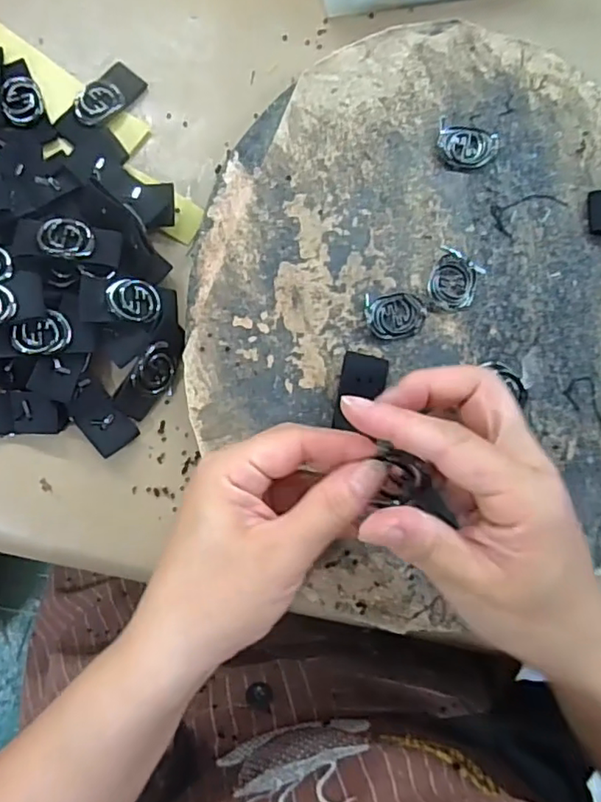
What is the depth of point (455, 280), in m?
0.34
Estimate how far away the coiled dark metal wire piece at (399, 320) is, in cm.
34.3
